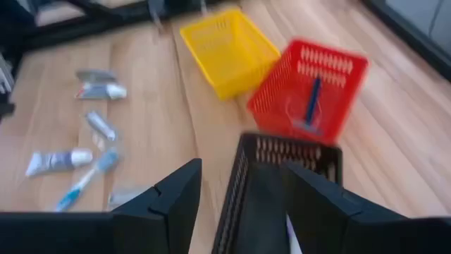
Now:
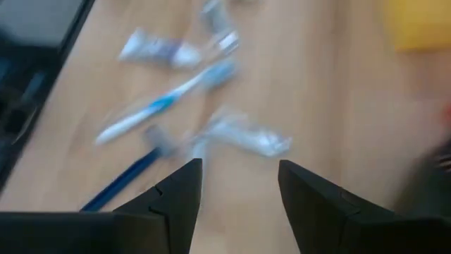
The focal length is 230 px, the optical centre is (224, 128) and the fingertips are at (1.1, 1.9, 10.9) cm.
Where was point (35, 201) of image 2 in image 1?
out of view
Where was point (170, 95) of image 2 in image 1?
[75, 188]
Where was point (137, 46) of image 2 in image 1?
[40, 160]
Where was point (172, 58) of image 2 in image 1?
[69, 160]
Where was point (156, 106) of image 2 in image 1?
[65, 201]
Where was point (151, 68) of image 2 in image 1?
[55, 174]
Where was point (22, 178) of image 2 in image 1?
out of view
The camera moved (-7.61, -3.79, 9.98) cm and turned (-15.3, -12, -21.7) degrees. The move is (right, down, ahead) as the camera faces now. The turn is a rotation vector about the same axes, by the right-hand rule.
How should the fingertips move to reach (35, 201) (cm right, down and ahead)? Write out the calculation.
Match in image 1: out of view, so can't triangulate
Depth ≈ 23.3 cm
Right of the camera ≈ -19.4 cm
Down from the camera ≈ 7.5 cm
Offset = (right, down, depth) - fingertips = (-19.4, 7.5, 23.3) - (1.1, 1.9, 10.9) = (-20.5, 5.6, 12.4) cm
Between the fingers? no
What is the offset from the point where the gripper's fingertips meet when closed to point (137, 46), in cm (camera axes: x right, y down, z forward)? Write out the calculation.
Match in image 1: (40, 160)
Lens distortion: small, but there's too little parallax to triangulate reliably
Depth ≈ 27.0 cm
Right of the camera = (x - centre x) × depth / focal length = (137 - 224) × 27.0 / 230 = -10.2 cm
Down from the camera = (y - centre y) × depth / focal length = (46 - 128) × 27.0 / 230 = -9.6 cm
Offset = (right, down, depth) - fingertips = (-10.2, -9.6, 27.0) - (1.1, 1.9, 10.9) = (-11.3, -11.5, 16.1) cm
Between the fingers? no
